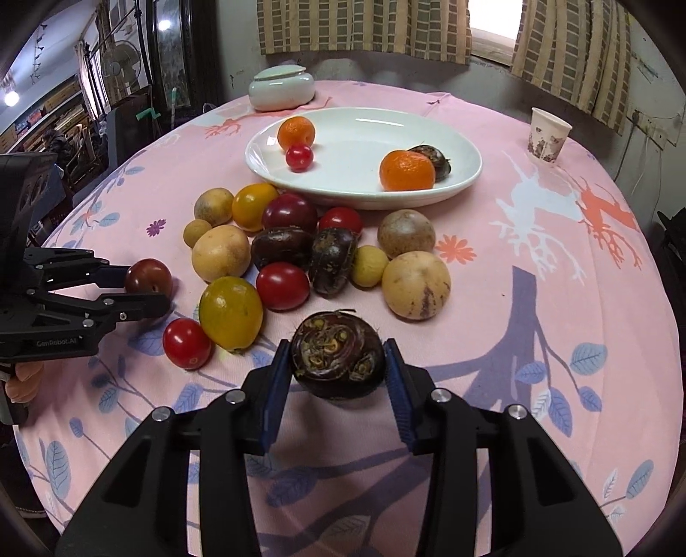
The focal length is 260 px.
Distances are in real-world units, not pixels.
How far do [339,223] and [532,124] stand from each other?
371 millimetres

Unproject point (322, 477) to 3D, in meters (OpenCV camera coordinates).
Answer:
(-0.008, 0.097, 0.103)

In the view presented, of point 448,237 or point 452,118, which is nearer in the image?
point 448,237

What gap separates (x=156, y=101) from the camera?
3.640ft

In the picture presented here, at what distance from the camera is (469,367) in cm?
13.5

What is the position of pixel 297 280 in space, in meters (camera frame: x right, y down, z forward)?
(-0.025, 0.000, 0.154)

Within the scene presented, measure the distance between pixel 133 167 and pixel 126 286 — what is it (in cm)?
33.6

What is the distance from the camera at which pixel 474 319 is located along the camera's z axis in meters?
0.154

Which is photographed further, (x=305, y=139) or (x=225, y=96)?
(x=225, y=96)

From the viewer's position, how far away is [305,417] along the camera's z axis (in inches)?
4.87

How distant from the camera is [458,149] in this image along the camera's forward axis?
262 millimetres

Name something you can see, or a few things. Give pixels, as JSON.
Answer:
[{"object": "dark purple-brown water chestnut", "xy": [338, 361]}, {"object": "white oval ceramic plate", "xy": [463, 180]}]

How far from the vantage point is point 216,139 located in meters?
0.353

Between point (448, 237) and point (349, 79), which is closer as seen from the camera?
point (448, 237)

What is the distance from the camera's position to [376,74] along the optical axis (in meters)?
0.844

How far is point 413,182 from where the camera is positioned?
0.190 metres

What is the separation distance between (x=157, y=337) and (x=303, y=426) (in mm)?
119

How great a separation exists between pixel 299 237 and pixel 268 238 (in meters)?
0.020
